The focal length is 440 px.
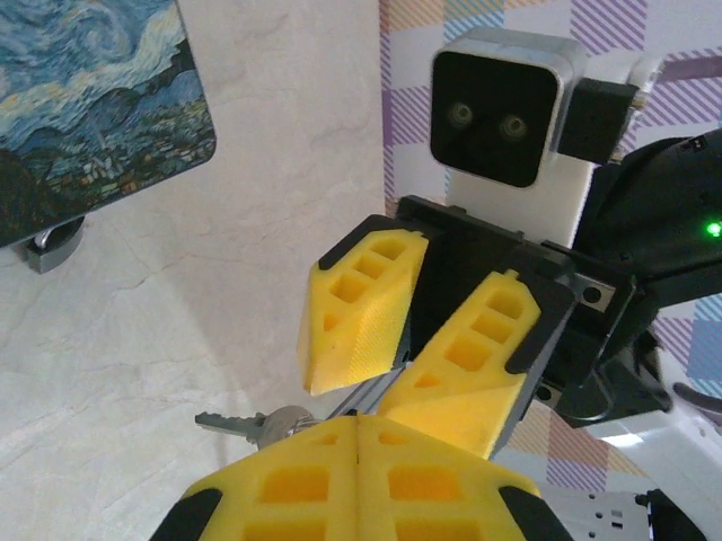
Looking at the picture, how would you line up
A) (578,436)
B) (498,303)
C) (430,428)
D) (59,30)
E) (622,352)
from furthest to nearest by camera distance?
(578,436), (622,352), (59,30), (498,303), (430,428)

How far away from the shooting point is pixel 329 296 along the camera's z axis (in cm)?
13.5

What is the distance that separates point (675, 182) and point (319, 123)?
1.265ft

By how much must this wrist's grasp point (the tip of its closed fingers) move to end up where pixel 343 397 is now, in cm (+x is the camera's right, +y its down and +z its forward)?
(-1.6, 13.5, 50.9)

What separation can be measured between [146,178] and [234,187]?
16.8 cm

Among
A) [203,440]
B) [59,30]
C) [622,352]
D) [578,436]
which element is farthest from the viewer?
[578,436]

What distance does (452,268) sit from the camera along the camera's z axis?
0.173 meters

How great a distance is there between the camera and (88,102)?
19.1cm

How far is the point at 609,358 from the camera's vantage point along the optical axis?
0.755ft

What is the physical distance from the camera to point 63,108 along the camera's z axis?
0.181m

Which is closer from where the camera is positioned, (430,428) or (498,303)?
(430,428)

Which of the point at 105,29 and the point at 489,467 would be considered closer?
the point at 489,467

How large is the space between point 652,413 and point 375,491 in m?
0.251

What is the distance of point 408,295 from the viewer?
0.155 m

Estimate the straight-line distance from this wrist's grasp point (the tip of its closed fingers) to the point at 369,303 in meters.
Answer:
0.048

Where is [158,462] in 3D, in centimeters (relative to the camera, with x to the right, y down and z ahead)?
(-14.7, 14.3, 32.8)

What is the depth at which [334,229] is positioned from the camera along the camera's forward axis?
551 millimetres

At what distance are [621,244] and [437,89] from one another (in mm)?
121

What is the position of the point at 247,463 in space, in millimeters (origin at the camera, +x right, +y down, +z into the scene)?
(-17, 30, 70)

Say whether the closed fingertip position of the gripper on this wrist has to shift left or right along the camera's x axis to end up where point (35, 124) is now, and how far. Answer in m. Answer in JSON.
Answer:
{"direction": "left", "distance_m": 0.126}

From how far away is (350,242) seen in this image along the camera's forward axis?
152 millimetres

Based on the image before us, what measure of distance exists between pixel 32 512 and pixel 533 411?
0.675 m

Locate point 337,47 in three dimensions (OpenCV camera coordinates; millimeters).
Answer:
(-20, -272, 534)

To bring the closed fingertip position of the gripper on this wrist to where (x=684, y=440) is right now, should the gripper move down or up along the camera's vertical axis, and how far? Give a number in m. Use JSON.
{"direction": "down", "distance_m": 0.063}

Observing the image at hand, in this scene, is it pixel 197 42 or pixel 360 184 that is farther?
pixel 360 184

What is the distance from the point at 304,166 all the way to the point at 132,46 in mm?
279

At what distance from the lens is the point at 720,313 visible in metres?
0.591
